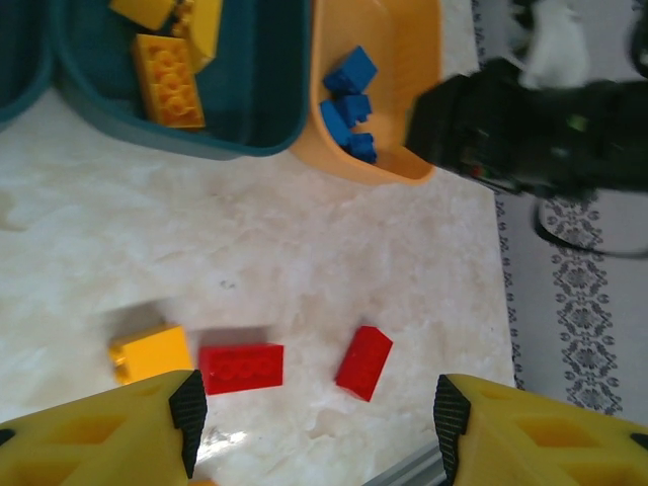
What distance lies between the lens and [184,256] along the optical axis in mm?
299

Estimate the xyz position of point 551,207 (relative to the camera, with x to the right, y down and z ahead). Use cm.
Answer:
(35.8, -6.0, 60.4)

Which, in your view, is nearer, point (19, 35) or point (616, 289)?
point (19, 35)

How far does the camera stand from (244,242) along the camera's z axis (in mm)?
331

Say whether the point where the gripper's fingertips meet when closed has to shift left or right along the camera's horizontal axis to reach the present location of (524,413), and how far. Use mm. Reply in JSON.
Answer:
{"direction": "right", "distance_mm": 36}

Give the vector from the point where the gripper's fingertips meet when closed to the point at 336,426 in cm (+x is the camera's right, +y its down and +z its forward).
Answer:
(1.7, 13.6, 28.1)

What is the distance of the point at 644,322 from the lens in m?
0.52

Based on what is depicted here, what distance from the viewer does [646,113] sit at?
0.588ft

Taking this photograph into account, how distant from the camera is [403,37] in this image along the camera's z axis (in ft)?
1.48

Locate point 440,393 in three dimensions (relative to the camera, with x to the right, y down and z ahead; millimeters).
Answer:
(28, 33, 90)

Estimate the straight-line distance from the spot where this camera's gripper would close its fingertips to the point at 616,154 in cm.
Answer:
19.0

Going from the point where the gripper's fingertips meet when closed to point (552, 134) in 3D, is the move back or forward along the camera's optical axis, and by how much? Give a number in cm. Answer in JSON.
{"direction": "forward", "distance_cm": 11.9}

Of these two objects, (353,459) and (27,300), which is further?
(353,459)

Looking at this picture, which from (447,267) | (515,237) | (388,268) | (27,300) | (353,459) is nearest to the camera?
(27,300)

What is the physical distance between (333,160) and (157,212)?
0.476 ft

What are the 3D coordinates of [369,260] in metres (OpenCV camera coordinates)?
(0.054, 0.015, 0.419)

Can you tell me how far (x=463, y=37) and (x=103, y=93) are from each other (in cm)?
51.0

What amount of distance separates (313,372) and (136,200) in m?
0.21

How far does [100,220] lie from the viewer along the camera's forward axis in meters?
0.27

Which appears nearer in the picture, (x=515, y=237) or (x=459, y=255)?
(x=459, y=255)

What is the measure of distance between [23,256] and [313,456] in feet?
0.91

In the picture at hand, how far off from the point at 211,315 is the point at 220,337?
0.064 feet

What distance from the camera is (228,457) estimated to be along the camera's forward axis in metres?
0.31

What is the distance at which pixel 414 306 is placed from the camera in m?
0.46

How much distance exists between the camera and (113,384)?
0.863 ft

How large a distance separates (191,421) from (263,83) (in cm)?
30.5

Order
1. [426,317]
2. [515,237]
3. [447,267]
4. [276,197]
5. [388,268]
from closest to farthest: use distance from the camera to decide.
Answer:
[276,197] → [388,268] → [426,317] → [447,267] → [515,237]
